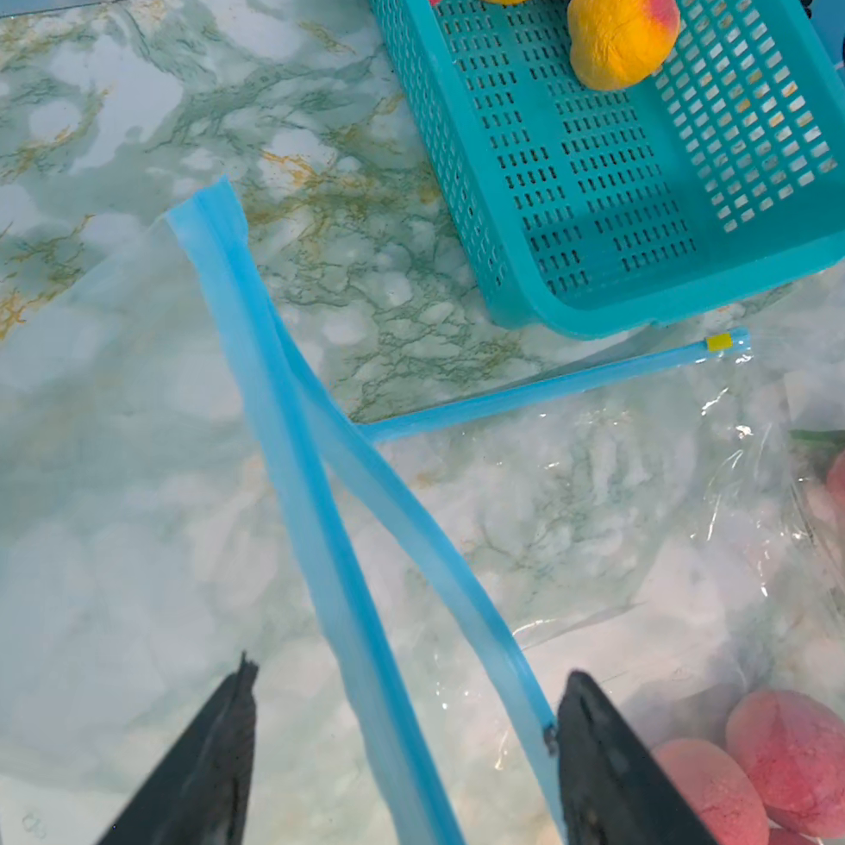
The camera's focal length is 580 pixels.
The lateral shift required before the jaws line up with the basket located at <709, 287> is 15.8 cm to the right.
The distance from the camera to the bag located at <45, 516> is 28.5 cm.
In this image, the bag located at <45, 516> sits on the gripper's left.
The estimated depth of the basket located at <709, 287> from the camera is 29.5 cm.
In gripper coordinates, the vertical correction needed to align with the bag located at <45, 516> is 9.9 cm down.
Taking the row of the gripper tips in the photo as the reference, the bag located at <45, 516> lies above it.
